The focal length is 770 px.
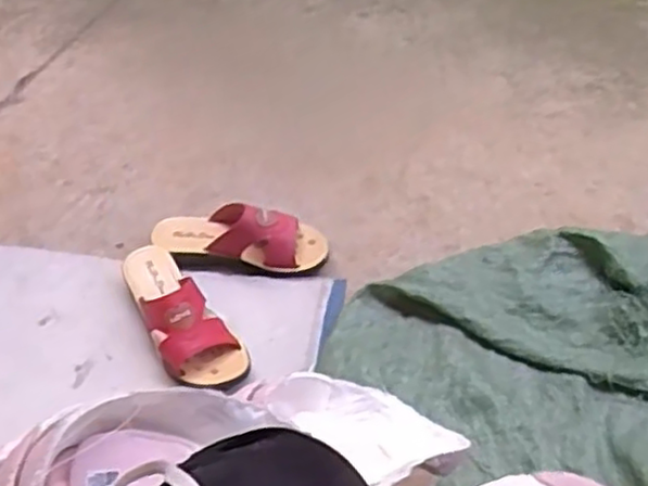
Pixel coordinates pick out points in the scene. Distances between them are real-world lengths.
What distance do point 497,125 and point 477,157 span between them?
2.77 inches

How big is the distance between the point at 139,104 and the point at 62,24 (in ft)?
1.008

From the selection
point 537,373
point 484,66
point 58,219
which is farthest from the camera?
point 484,66

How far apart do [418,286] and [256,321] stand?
0.672 feet

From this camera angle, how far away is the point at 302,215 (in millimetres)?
1073

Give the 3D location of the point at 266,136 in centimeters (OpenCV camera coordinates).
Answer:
(-8.9, -16.6, 118.7)

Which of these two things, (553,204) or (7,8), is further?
(7,8)

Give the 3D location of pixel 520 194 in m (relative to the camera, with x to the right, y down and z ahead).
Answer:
(0.267, -0.066, 1.056)

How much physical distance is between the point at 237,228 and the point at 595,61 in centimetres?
71.8

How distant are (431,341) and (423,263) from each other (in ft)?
0.402

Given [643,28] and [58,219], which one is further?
[643,28]

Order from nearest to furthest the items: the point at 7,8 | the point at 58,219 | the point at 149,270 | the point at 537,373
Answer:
the point at 537,373, the point at 149,270, the point at 58,219, the point at 7,8

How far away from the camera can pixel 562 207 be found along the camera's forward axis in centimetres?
105.7

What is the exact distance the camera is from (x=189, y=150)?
3.871ft

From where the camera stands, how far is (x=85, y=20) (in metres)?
1.452

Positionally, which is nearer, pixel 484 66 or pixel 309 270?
pixel 309 270

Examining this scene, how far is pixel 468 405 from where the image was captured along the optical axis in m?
0.841

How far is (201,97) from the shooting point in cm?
127.8

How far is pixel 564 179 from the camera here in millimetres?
1100

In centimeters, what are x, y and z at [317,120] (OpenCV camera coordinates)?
(-1.0, -19.0, 119.7)

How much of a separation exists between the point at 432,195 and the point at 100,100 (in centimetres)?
58.9

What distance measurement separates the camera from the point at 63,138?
3.974 ft

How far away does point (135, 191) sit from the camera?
1.120 m
